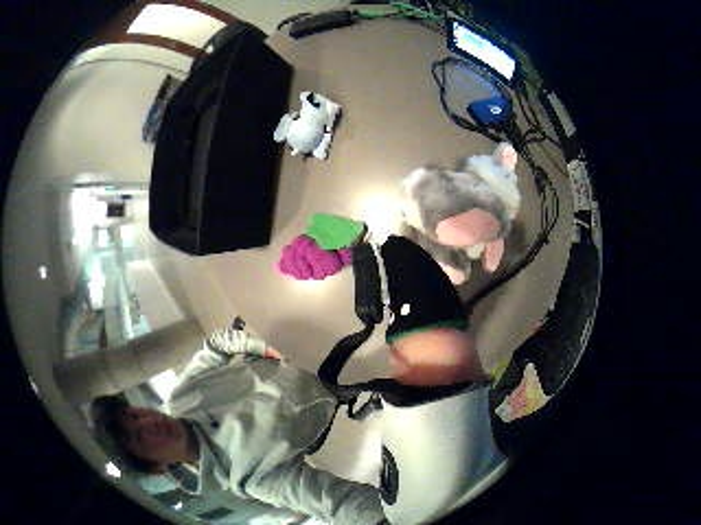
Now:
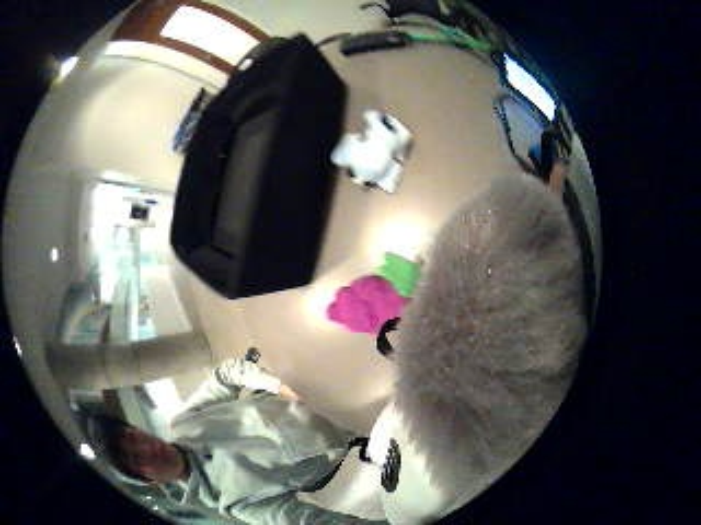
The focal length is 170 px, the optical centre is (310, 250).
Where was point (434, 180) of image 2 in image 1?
[360, 144]
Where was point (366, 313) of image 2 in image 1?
[308, 264]
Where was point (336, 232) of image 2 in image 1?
[282, 199]
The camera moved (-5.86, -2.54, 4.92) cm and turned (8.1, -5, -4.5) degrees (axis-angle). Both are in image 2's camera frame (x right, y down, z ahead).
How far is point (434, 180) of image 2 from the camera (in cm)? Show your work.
Match in image 1: (360, 144)
Lens distortion: too large to triangulate
Depth by eye: about 18.1 cm
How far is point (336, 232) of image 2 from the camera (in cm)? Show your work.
Match in image 1: (282, 199)
Lens distortion: small
With the camera's turn undone = (282, 199) rotated by (-8.1, 5, 4.5) degrees = (301, 223)
Disparity in x = 301 - 336 = -35 px
Pixels from centre = 301 - 310 = -9 px
Depth = (focal length * move right - pixels from centre * move ahead) / disparity = (170 * (-5.86) - (-9) * 4.92) / (-35) = (-996.2 - (-44.28)) / (-35) = -951.92 / (-35) = 27.2 cm
